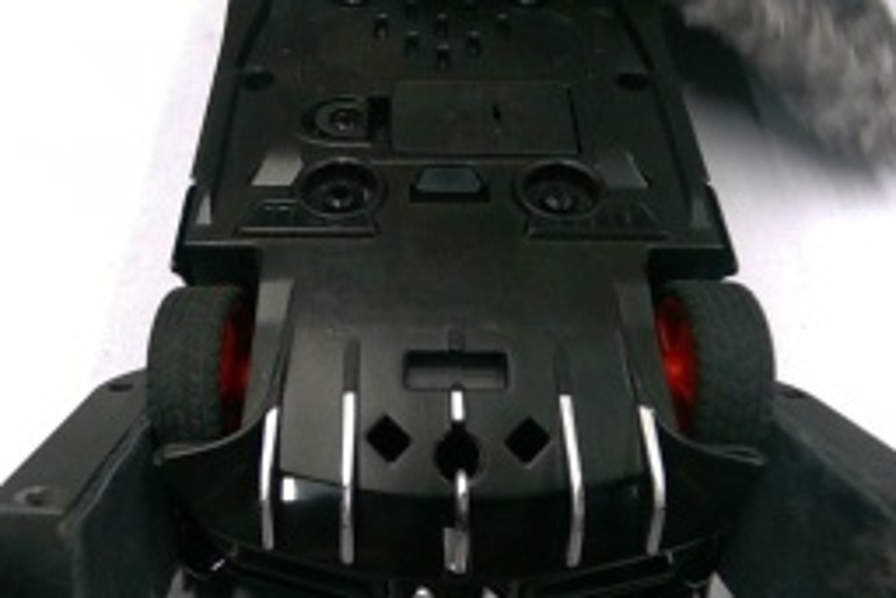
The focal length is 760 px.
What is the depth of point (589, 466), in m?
0.071
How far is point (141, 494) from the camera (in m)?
0.075
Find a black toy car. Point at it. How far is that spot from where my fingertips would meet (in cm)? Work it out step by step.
Where the fingertips would meet: at (426, 401), depth ≈ 11.2 cm
Black toy car: at (463, 358), depth ≈ 7.7 cm
Ahead = object depth − fingertip depth = 7.7 − 11.2 = -3.5 cm
Right of the fingertips ≈ 0.1 cm
Down from the fingertips ≈ -0.6 cm
Total distance = √(ahead² + right² + down²) = √((-3.5)² + 0.1² + (-0.6)²) = 3.6 cm
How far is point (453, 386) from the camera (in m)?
0.075
